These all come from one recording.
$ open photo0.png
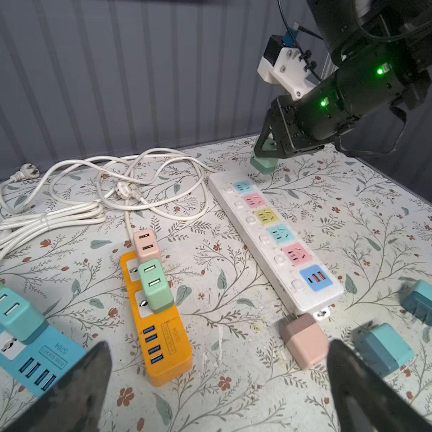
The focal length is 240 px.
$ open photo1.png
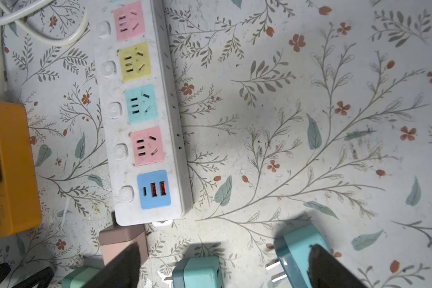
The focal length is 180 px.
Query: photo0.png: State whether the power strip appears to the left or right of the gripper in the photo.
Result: right
